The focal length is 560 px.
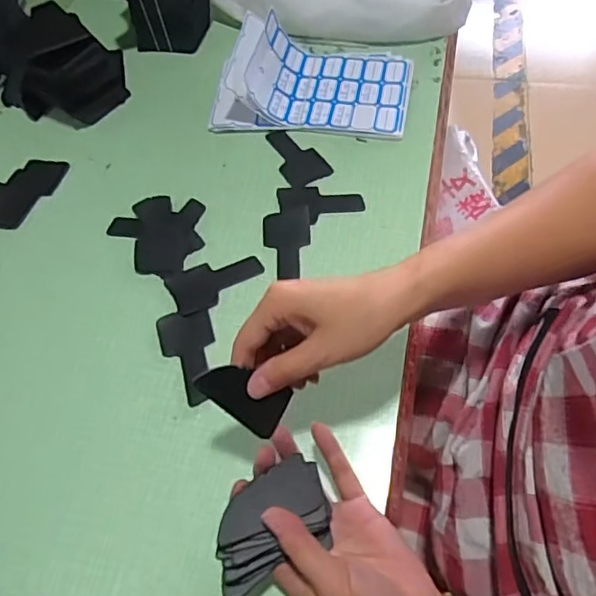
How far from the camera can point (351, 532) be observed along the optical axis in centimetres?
39.5

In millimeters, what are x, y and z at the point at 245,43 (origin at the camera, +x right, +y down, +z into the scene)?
(-55, -270, 563)

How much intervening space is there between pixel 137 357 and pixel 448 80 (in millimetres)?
456

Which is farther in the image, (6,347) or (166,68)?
(166,68)

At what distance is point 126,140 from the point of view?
2.013 ft

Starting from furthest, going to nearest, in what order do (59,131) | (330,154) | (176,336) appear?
(59,131) → (330,154) → (176,336)

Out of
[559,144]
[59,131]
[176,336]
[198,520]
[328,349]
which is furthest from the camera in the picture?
[559,144]

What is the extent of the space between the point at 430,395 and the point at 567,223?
201 mm

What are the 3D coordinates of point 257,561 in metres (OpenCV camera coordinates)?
(-0.023, 0.160, 0.379)

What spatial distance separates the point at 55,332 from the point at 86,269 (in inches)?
2.51

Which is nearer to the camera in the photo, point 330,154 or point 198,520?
point 198,520

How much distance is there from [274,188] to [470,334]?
0.236 meters

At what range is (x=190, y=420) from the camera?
0.464m

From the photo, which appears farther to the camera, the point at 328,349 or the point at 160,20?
the point at 160,20

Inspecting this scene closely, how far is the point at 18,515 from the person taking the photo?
0.451 metres

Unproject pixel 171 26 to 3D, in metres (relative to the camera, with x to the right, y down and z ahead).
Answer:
(-0.149, -0.320, 0.627)

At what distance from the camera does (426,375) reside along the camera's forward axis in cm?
50.2

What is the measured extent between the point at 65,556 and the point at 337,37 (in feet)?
1.890

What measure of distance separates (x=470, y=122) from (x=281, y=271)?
1.186 metres

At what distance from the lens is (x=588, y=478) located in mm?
315

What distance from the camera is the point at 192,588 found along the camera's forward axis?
16.40 inches

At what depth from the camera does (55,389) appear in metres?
0.490

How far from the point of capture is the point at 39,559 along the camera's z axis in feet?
1.428
